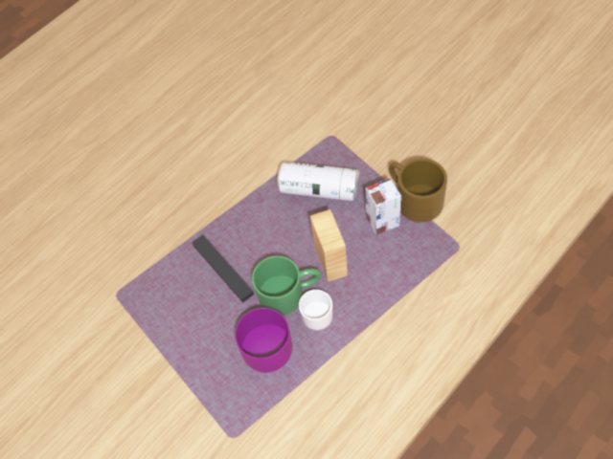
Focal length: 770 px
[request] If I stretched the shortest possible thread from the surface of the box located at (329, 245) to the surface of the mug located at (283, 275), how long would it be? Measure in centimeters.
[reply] 1 cm
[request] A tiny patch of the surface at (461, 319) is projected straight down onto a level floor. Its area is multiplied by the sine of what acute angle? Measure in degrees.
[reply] 90°
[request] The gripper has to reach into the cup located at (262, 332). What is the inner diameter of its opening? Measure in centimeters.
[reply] 8 cm
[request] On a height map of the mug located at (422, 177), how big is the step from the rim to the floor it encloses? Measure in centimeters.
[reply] 7 cm
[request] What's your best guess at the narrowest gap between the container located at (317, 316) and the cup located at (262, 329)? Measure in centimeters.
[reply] 3 cm
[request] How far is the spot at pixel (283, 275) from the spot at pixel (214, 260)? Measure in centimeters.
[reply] 12 cm
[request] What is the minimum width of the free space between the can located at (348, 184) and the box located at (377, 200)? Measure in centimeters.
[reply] 3 cm
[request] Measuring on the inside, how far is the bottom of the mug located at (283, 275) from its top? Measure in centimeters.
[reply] 6 cm
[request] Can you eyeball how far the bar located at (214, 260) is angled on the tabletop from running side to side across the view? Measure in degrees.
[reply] 51°
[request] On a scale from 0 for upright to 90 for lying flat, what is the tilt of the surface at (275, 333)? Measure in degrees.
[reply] 90°
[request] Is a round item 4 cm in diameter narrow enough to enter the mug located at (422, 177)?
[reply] yes
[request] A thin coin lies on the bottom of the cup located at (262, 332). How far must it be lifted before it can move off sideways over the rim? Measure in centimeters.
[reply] 6 cm
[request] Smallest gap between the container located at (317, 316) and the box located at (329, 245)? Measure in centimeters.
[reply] 4 cm
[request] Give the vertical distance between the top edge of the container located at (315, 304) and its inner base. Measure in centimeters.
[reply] 4 cm
